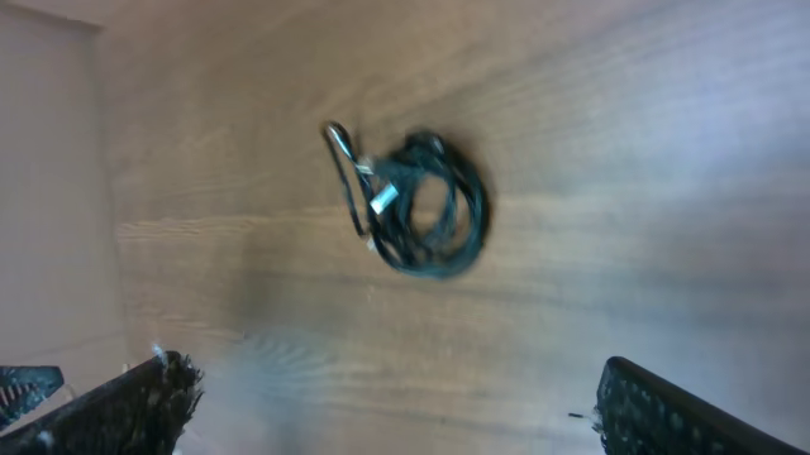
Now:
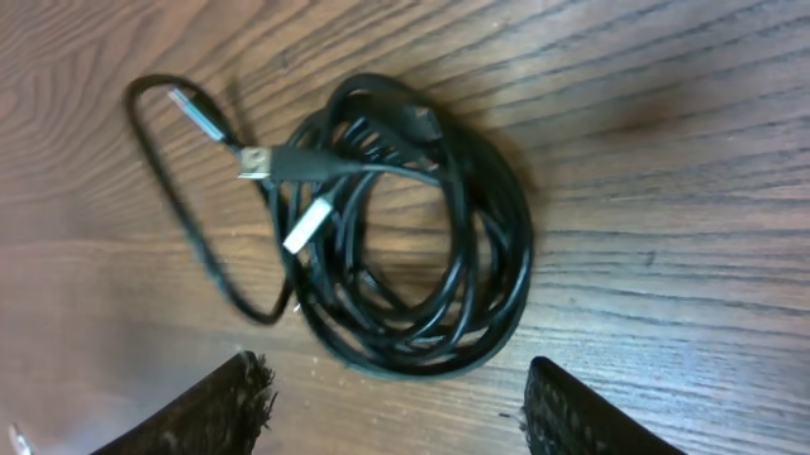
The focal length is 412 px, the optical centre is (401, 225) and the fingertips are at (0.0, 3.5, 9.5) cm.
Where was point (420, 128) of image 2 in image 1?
[440, 153]
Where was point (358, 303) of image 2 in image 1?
[401, 235]
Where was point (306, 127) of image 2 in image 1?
[390, 150]
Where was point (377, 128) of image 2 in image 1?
[422, 152]
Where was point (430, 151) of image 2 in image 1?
[441, 158]
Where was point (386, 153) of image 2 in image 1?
[424, 162]
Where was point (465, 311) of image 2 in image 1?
[445, 231]
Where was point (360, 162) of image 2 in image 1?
[412, 166]
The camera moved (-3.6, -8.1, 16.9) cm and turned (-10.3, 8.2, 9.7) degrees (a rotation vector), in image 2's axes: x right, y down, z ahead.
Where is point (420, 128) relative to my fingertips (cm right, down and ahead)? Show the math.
Match in image 1: (440, 153)
Lens distortion: small
Corrected for the turn = (440, 153) rotated by (10.3, -8.2, -9.7) degrees = (362, 73)
Shift in x = 362 - 420 = -58 px
Pixels from centre = 362 - 401 = -39 px
Depth = (focal length * move right - pixels from centre * move ahead) / shift = (412 * (-3.6) - (-39) * 16.9) / (-58) = (-1483.2 - (-659.1)) / (-58) = -824.1 / (-58) = 14.2 cm
Right of the camera = (x - centre x) * depth / focal length = (420 - 401) * 14.2 / 412 = 0.7 cm
Down from the camera = (y - centre y) * depth / focal length = (128 - 225) * 14.2 / 412 = -3.3 cm
Offset = (right, down, depth) - fingertips = (0.7, -3.3, 14.2) - (0.0, 3.5, 9.5) = (0.7, -6.8, 4.7) cm
Between the fingers? no
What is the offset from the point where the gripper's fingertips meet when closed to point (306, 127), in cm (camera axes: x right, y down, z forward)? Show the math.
Match in image 1: (390, 150)
Lens distortion: small
Corrected for the turn = (390, 150) rotated by (10.3, -8.2, -9.7) degrees = (308, 77)
Shift in y = 77 - 127 = -50 px
Pixels from centre = 77 - 225 = -148 px
Depth = (focal length * move down - pixels from centre * move ahead) / shift = (412 * (-8.1) - (-148) * 16.9) / (-50) = (-3337.2 - (-2501.2)) / (-50) = -836 / (-50) = 16.7 cm
Right of the camera = (x - centre x) * depth / focal length = (306 - 401) * 16.7 / 412 = -3.9 cm
Down from the camera = (y - centre y) * depth / focal length = (127 - 225) * 16.7 / 412 = -4.0 cm
Offset = (right, down, depth) - fingertips = (-3.9, -4.0, 16.7) - (0.0, 3.5, 9.5) = (-3.9, -7.5, 7.2) cm
Between the fingers? no
